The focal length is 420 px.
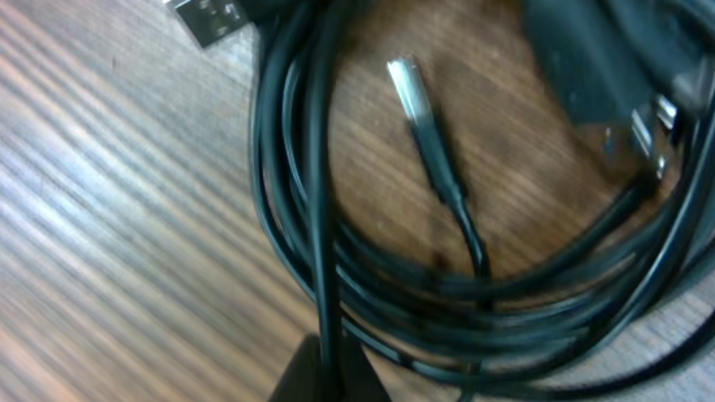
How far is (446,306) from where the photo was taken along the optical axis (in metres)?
0.110

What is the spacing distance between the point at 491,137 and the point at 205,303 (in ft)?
0.302

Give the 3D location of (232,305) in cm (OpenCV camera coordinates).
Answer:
(-3.7, 3.0, 12.1)

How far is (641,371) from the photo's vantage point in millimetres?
107

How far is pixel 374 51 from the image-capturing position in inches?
4.15

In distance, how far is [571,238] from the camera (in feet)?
0.343

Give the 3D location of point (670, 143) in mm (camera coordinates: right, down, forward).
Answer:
(66, -12, 92)

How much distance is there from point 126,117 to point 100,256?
0.044 meters

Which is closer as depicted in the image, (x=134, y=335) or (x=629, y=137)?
(x=629, y=137)

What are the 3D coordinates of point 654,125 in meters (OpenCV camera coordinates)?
(0.060, -0.015, 0.088)

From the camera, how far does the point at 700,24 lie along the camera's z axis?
8.6 cm

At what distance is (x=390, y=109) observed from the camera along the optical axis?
10.7 centimetres

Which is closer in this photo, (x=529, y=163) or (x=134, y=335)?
(x=529, y=163)

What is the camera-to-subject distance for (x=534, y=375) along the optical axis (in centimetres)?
10.7

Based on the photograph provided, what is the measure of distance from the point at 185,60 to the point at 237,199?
0.134 ft

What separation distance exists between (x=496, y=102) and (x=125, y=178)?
0.105m

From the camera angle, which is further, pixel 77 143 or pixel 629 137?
pixel 77 143

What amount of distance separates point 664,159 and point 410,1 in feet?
0.218

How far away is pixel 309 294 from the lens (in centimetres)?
11.5

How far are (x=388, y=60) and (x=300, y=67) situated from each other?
0.072ft

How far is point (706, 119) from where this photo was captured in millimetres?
88
